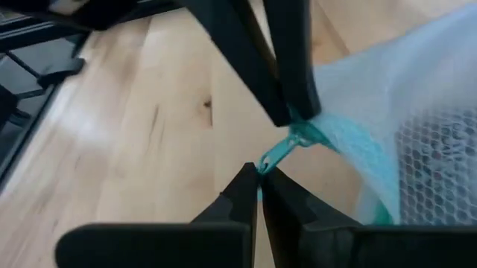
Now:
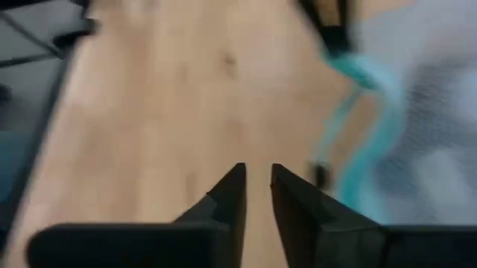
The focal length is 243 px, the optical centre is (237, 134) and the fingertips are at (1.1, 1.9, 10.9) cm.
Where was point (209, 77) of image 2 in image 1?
[183, 119]
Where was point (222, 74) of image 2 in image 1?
[197, 117]
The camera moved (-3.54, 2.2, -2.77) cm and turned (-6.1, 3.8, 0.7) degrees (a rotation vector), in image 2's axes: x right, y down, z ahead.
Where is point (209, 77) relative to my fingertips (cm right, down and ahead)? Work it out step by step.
In image 1: (183, 119)
Lens distortion: small
Corrected for the turn = (183, 119) rotated by (6.1, -3.8, -0.7) degrees = (165, 93)
Disparity in x = 165 − 209 = -44 px
Pixels from centre = 165 − 237 = -72 px
Depth = (focal length × move right − pixels from centre × move ahead) ÷ disparity = (243 × (-3.54) − (-72) × (-2.77)) ÷ (-44) = (-860.22 − 199.44) ÷ (-44) = -1059.66 ÷ (-44) = 24.1 cm
Right of the camera = (x − centre x) × depth ÷ focal length = (209 − 237) × 24.1 ÷ 243 = -2.8 cm
Down from the camera = (y − centre y) × depth ÷ focal length = (77 − 134) × 24.1 ÷ 243 = -5.7 cm
Offset = (right, down, depth) − fingertips = (-2.8, -5.7, 24.1) − (1.1, 1.9, 10.9) = (-3.9, -7.6, 13.2) cm
If I closed now, would that point be between the fingertips? no
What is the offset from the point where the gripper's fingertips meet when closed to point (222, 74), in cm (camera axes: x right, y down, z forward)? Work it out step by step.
In image 1: (197, 117)
Lens distortion: small
Corrected for the turn = (197, 117) rotated by (6.1, -3.8, -0.7) degrees = (179, 91)
Disparity in x = 179 − 222 = -43 px
Pixels from centre = 179 − 237 = -58 px
Depth = (focal length × move right − pixels from centre × move ahead) ÷ disparity = (243 × (-3.54) − (-58) × (-2.77)) ÷ (-43) = (-860.22 − 160.66) ÷ (-43) = -1020.88 ÷ (-43) = 23.7 cm
Right of the camera = (x − centre x) × depth ÷ focal length = (222 − 237) × 23.7 ÷ 243 = -1.5 cm
Down from the camera = (y − centre y) × depth ÷ focal length = (74 − 134) × 23.7 ÷ 243 = -5.9 cm
Offset = (right, down, depth) − fingertips = (-1.5, -5.9, 23.7) − (1.1, 1.9, 10.9) = (-2.6, -7.8, 12.8) cm
If I closed now, would that point be between the fingertips? no
